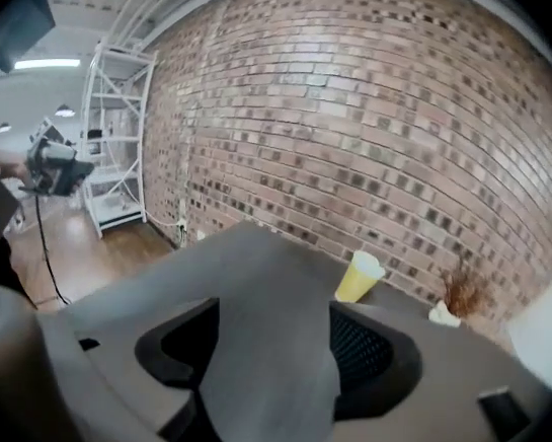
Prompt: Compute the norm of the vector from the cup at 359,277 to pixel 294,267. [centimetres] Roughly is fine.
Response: Looks like 19 centimetres.

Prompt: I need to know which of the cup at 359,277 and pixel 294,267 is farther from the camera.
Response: Pixel 294,267 is the more distant one.

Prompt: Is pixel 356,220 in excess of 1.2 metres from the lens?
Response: no

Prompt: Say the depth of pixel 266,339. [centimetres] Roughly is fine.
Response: 23 centimetres from the camera.

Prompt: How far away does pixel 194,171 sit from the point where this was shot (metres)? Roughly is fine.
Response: About 0.93 metres from the camera.

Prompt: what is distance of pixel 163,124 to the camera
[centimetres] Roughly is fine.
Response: It's about 100 centimetres away.

